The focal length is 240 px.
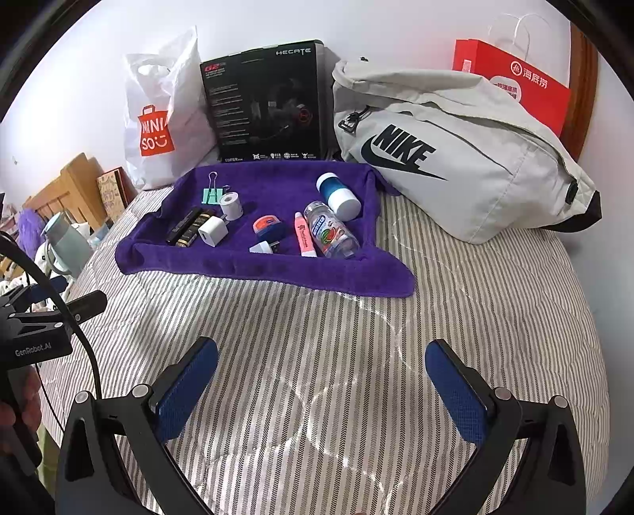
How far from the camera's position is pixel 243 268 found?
0.831ft

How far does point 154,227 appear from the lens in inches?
12.07

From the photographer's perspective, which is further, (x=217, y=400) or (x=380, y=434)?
(x=217, y=400)

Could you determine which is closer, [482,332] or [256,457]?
[256,457]

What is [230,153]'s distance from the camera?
424 millimetres

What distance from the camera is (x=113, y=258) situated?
1.021 feet

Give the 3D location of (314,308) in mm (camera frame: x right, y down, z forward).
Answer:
(-8, 39, 241)

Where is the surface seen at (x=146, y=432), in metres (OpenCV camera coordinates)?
(-0.048, 0.044, 0.042)

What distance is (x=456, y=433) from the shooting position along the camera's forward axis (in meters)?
0.152

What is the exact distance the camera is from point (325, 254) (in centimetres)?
26.5

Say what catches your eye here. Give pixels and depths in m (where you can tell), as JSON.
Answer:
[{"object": "red paper bag", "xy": [515, 83]}, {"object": "purple towel", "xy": [190, 257], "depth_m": 0.254}]

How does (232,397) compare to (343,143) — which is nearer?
(232,397)

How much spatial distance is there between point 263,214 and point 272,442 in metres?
0.282

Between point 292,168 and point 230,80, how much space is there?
0.207m

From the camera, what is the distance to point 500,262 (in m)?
0.265

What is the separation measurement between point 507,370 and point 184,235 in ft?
1.409

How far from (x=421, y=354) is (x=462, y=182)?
195 mm

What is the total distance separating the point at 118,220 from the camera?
384mm
